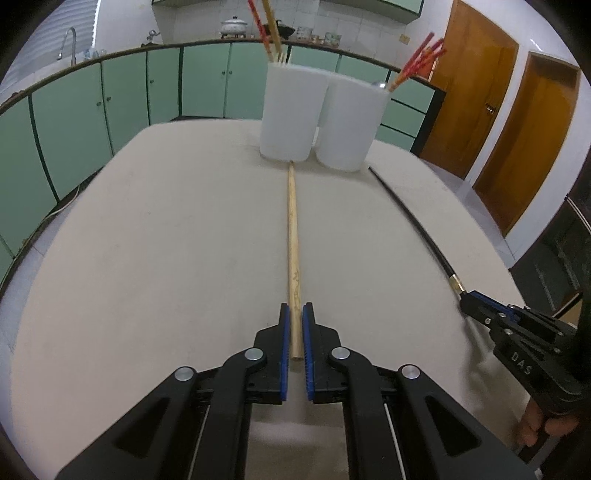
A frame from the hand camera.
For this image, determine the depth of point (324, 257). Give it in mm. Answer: 176 millimetres
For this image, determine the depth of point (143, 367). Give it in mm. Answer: 96 millimetres
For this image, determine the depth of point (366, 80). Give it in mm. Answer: 1214 millimetres
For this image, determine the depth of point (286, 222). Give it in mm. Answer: 194 millimetres
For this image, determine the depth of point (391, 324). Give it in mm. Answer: 146 millimetres
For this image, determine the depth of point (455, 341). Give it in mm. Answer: 141 millimetres
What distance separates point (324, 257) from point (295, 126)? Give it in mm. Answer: 161 millimetres
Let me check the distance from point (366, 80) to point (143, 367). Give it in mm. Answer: 1799 millimetres
